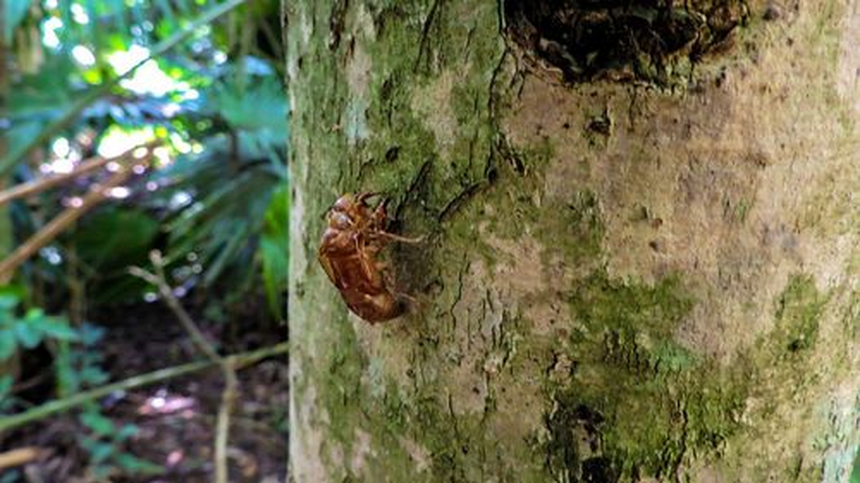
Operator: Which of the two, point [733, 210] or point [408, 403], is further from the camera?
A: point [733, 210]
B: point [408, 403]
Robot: B: point [408, 403]
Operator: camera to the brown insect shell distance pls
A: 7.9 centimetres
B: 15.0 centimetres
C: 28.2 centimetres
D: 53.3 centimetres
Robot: C: 28.2 centimetres
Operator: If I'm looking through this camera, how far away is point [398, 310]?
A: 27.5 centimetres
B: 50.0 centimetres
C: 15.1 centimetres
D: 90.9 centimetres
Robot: A: 27.5 centimetres
